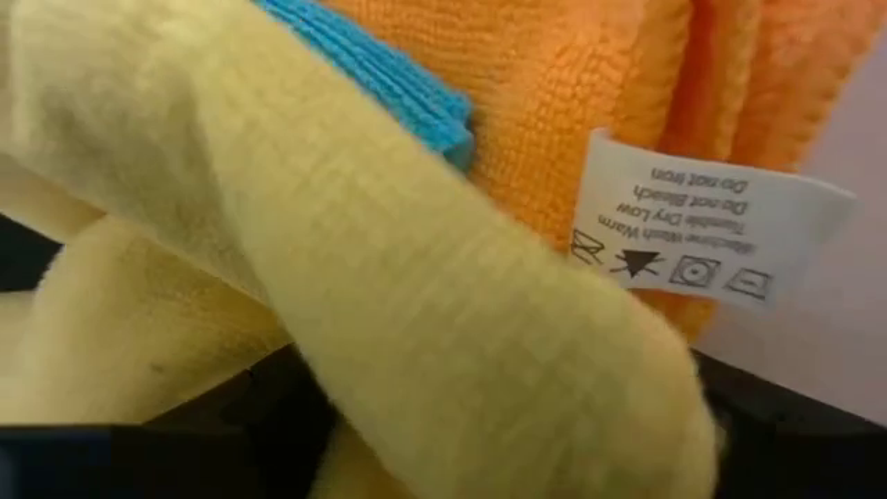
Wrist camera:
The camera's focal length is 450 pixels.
Query: To aim the TCP right at the yellow towel at (347, 277), is that up or down in the image? Answer in a sentence.
Result: In the gripper's camera frame, the direction toward the yellow towel at (347, 277) is up.
Query: need to line up on the white care label at (693, 228), how much each way
(in metres) Round it. Answer in a sentence.
Result: To center the white care label at (693, 228) on the tool axis, the gripper moves 0.03m to the right and 0.03m up.
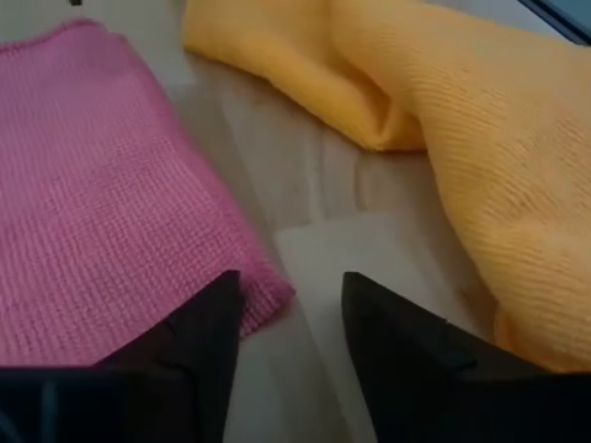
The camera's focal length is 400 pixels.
Query: To aim the TCP right at the orange towel at (480, 161), is that up or down in the image? Answer in a sentence.
Result: In the gripper's camera frame, the direction toward the orange towel at (480, 161) is up.
